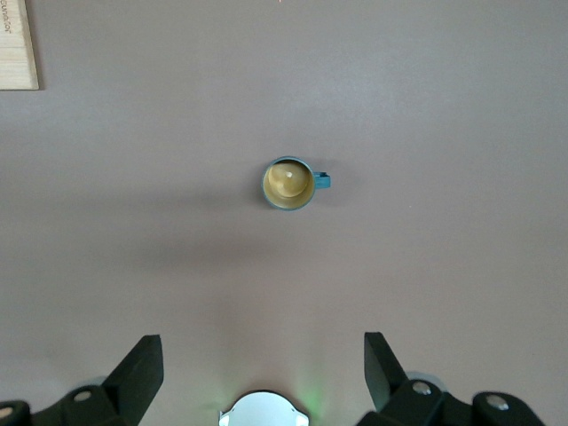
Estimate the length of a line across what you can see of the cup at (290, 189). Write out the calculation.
True span ~ 8.6 cm
Edges: (280, 208), (305, 163)
Span in pixels = sqrt((305 - 280)**2 + (208 - 163)**2) = 51 px
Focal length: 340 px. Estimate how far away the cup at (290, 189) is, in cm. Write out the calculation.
Depth = focal length * true span / span in pixels = 340 * 8.6 / 51 = 57.3 cm
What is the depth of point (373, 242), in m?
0.636
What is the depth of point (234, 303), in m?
0.670
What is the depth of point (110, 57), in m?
0.568
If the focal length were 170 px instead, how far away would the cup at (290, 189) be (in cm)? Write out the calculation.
Depth = focal length * true span / span in pixels = 170 * 8.6 / 51 = 28.7 cm
